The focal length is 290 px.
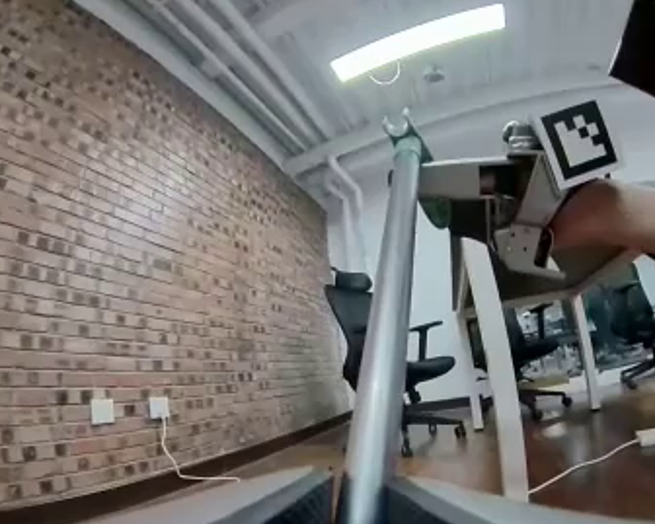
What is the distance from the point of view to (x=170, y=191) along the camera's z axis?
1.49 m

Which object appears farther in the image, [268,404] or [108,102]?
[268,404]

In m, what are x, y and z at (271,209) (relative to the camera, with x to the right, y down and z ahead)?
(-0.444, -0.431, 2.405)

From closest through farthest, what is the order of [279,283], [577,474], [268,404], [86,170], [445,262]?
1. [577,474]
2. [86,170]
3. [268,404]
4. [279,283]
5. [445,262]

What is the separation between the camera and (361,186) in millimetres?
3243

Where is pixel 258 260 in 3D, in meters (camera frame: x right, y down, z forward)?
(-0.478, -0.022, 2.041)

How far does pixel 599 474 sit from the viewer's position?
50.9 cm

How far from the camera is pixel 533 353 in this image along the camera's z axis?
1762mm

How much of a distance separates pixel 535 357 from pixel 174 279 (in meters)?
2.36

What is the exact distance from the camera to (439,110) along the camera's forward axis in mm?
2323

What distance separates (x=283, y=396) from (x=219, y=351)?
0.61 meters

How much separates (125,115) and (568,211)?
1.80 meters

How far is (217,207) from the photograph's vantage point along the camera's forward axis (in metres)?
1.81

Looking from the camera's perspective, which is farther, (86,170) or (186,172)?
(186,172)

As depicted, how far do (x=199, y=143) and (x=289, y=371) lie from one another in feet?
5.34

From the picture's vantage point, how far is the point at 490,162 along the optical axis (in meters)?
0.23

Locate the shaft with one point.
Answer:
(367, 425)

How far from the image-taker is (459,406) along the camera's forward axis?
2.17 m
